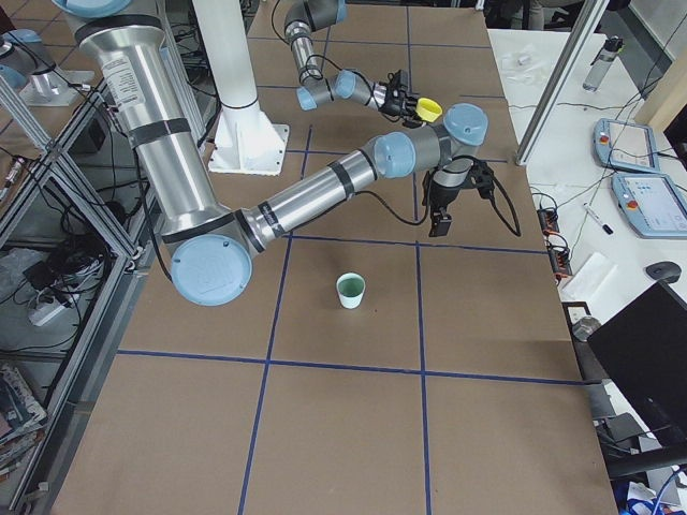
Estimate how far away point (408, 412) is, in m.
0.95
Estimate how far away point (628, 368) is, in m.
0.89
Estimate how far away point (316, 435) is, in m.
0.92
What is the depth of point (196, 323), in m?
1.08
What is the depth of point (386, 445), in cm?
91.0
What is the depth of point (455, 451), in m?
0.90
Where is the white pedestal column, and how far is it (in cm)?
(245, 140), 136.9 cm
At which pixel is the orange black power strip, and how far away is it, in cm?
(556, 248), 130.6 cm
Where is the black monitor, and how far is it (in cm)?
(642, 346), 82.6 cm
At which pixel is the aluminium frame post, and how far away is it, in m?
(589, 16), 1.016 m
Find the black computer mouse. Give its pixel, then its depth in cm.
(670, 271), 127.6 cm
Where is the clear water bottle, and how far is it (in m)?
(614, 44), 1.740 m
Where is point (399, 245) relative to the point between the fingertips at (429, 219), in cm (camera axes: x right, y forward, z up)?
-3.3, 27.4, -5.8
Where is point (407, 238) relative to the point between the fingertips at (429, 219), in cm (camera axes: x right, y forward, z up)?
-0.7, 29.5, -3.7
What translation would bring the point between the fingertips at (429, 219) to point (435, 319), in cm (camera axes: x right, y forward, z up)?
4.4, 13.2, -26.4
